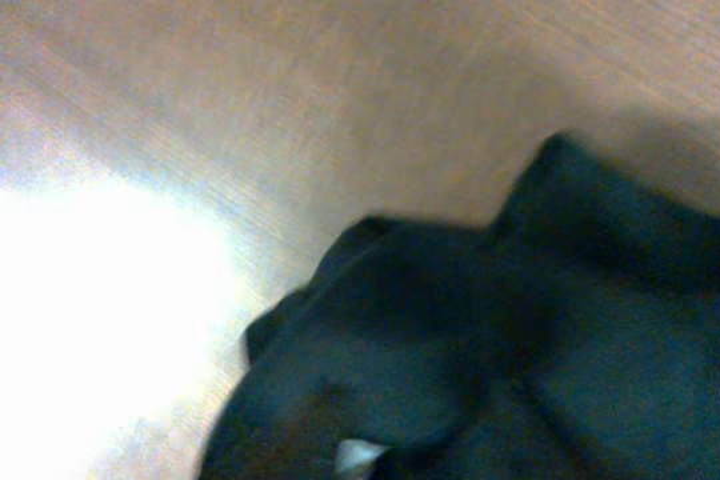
If the hand keeps moving straight where it points, how far until the fingertips are level with the garment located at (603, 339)?
8.2 cm

Give me the side offset to the garment, measured from the fingertips.
right 7.9 cm

